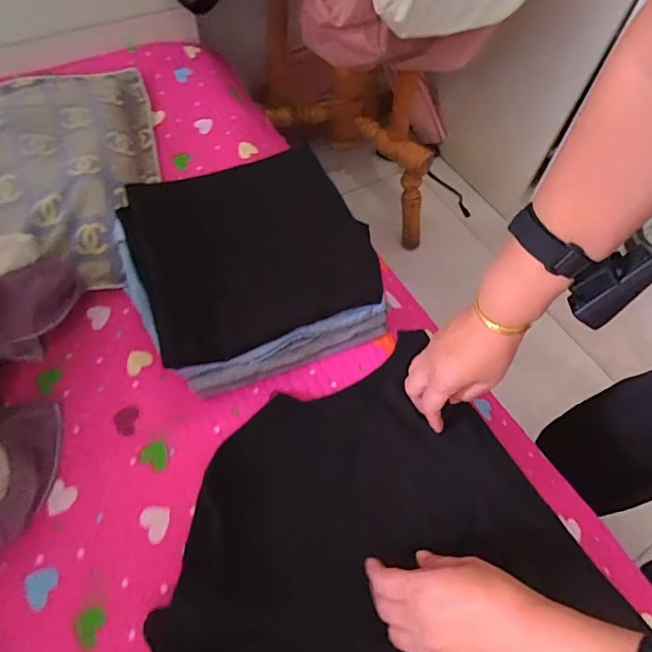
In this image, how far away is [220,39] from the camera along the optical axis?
906 mm

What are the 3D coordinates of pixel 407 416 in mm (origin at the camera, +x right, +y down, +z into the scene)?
(90, 100, 521)

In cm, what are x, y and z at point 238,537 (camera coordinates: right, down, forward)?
(-8.3, 20.0, 45.1)

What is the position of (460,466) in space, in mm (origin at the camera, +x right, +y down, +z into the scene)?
(141, 148, 498)

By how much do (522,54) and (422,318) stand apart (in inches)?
27.51

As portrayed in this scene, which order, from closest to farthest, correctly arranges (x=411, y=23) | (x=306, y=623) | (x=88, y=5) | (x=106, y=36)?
(x=306, y=623), (x=411, y=23), (x=88, y=5), (x=106, y=36)

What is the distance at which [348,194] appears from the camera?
4.356 feet

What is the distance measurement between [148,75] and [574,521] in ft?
2.954

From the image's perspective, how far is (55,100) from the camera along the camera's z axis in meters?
0.698

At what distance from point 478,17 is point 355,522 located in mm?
756

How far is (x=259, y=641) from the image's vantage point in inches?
16.30

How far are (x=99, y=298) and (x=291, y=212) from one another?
270 mm

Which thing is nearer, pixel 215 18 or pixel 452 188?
pixel 215 18

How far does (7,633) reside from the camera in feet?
1.383

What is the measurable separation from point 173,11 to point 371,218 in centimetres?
66.3

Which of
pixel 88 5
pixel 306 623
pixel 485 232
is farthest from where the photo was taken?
pixel 485 232

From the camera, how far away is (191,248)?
52.4 cm

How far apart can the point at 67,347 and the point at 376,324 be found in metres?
0.375

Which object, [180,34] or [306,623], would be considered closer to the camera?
[306,623]

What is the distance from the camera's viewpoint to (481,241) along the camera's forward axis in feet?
3.993

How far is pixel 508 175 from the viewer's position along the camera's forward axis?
5.134 ft

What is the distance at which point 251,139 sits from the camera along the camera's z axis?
76.4cm

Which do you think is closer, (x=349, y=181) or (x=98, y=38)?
(x=98, y=38)
